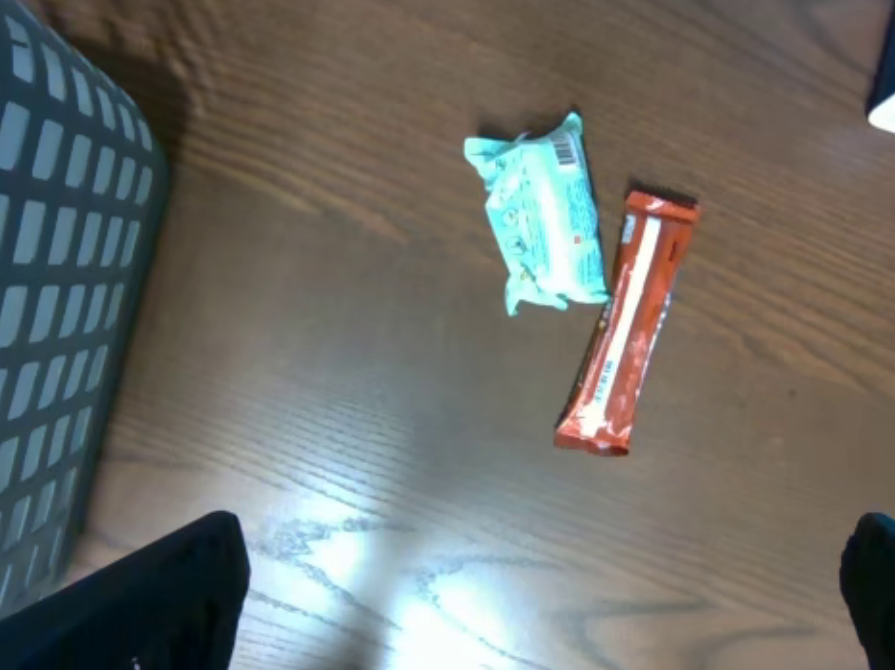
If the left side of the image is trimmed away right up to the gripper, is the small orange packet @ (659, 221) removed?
no
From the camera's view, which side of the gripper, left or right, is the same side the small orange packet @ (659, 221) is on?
right
